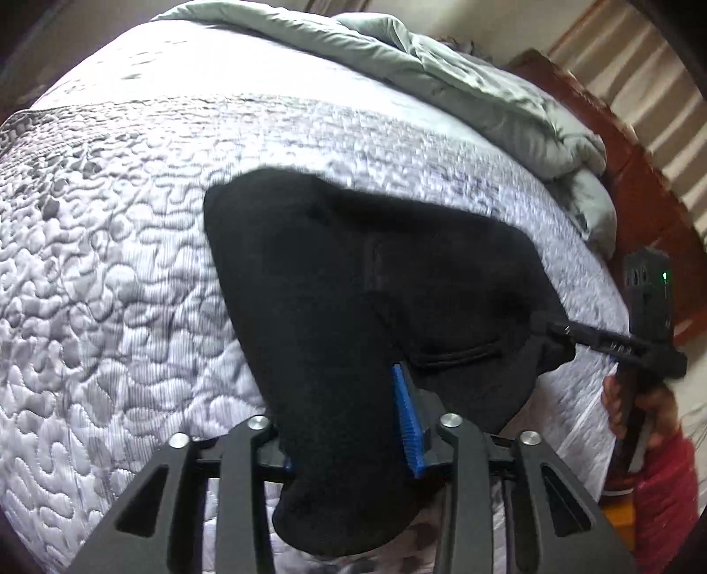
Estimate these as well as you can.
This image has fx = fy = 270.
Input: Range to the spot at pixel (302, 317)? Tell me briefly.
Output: The range from the camera to the spot at pixel (302, 317) is 13 centimetres.
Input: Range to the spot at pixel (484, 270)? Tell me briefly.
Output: The range from the camera to the spot at pixel (484, 270) is 21 centimetres.
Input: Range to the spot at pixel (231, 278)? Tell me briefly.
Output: The range from the camera to the spot at pixel (231, 278) is 14 centimetres.
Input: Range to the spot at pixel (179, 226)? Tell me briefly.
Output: The range from the camera to the spot at pixel (179, 226) is 17 centimetres.
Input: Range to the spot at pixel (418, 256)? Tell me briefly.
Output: The range from the camera to the spot at pixel (418, 256) is 19 centimetres.
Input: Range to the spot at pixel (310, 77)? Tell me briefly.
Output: The range from the camera to the spot at pixel (310, 77) is 46 centimetres.
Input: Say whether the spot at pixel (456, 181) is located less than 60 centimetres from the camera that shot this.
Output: Yes
